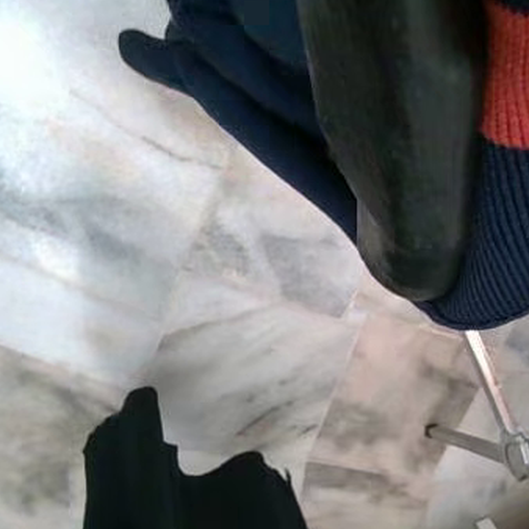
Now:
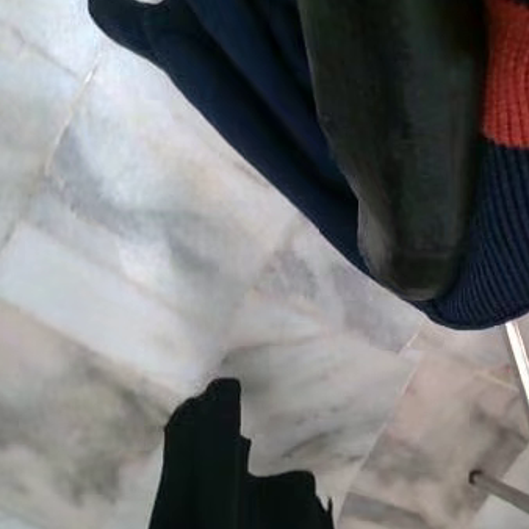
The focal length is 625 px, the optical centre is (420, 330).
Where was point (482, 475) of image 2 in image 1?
[438, 427]
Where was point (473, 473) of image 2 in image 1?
[428, 427]
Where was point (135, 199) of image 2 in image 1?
[43, 188]
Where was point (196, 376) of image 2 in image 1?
[134, 367]
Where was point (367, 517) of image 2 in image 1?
[329, 484]
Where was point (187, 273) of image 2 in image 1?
[110, 260]
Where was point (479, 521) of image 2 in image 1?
[440, 473]
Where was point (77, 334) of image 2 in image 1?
[1, 337]
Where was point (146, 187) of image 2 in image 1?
[52, 174]
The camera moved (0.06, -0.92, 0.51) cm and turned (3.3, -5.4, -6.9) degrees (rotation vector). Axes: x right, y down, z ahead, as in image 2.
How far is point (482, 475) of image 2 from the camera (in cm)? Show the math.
In image 1: (438, 427)
Lens distortion: small
Corrected for the turn = (438, 427) rotated by (-3.3, 5.4, 6.9) degrees = (483, 470)
Disparity in y = 470 - 475 = -5 px, too small to triangulate
Estimated depth ≈ 113.3 cm
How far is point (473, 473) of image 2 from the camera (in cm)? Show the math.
In image 1: (428, 427)
Lens distortion: small
Corrected for the turn = (428, 427) rotated by (-3.3, 5.4, 6.9) degrees = (473, 469)
Disparity in y = 469 - 473 = -4 px, too small to triangulate
Estimated depth ≈ 115.2 cm
